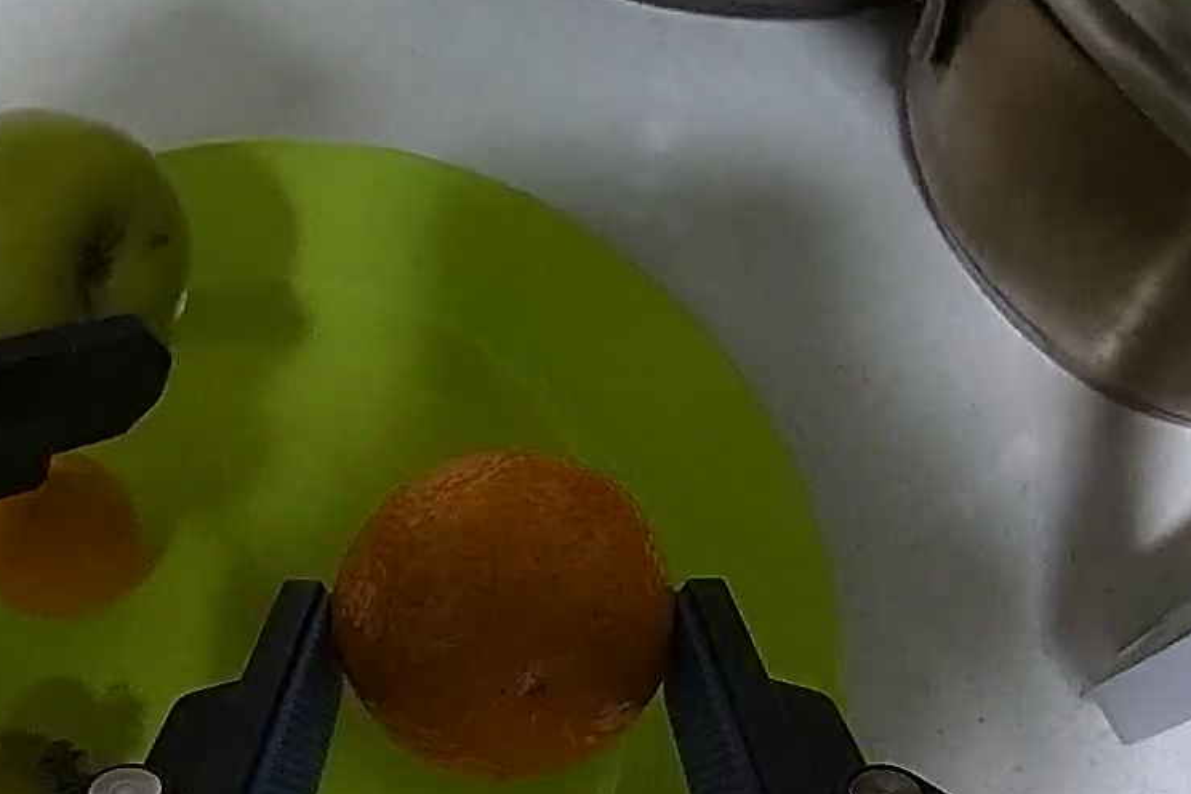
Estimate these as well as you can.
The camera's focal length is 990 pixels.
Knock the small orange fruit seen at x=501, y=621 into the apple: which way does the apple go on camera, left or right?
Left
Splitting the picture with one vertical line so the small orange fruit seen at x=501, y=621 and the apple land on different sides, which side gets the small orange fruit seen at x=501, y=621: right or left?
Right
